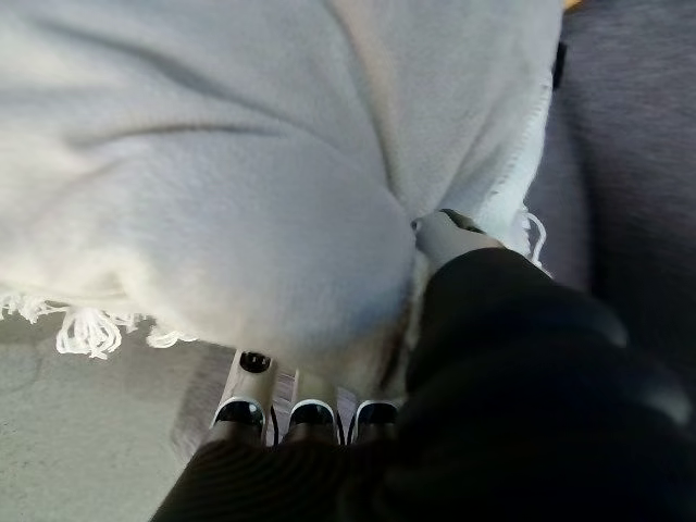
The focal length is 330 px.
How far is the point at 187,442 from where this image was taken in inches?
19.35

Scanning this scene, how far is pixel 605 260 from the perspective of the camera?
611 mm

